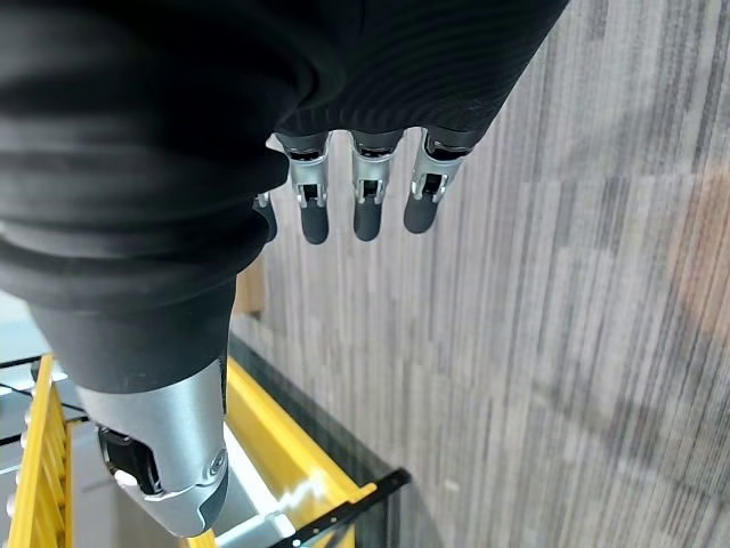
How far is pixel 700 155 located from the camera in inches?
15.25

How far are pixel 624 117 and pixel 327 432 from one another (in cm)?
105.7

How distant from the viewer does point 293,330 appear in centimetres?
119.3

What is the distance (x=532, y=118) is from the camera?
1.668ft

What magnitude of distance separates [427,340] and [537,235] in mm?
305

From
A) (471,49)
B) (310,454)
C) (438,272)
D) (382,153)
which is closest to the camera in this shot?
(471,49)

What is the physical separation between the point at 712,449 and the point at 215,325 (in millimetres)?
618

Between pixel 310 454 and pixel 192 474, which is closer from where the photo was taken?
pixel 192 474

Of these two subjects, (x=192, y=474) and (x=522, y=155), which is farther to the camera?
(x=522, y=155)

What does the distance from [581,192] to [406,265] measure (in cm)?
33.6

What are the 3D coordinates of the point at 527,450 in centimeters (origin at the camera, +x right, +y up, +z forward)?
(31.0, -27.4, 62.5)

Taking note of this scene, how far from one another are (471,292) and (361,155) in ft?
1.779

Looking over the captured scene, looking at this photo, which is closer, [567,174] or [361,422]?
[567,174]

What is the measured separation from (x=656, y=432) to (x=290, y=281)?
91.3 cm

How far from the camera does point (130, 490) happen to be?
0.253 feet

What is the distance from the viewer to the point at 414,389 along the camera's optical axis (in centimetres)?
80.7

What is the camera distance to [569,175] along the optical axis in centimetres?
48.9

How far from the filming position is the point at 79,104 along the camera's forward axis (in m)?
0.040

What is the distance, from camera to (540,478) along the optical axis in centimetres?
61.8

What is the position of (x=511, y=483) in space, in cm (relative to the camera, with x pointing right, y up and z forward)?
(30.0, -35.1, 66.2)

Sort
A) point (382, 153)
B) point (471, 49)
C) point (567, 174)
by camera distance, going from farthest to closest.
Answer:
1. point (567, 174)
2. point (382, 153)
3. point (471, 49)

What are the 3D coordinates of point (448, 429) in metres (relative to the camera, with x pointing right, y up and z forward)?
(0.210, -0.288, 0.752)

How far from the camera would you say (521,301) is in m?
0.578
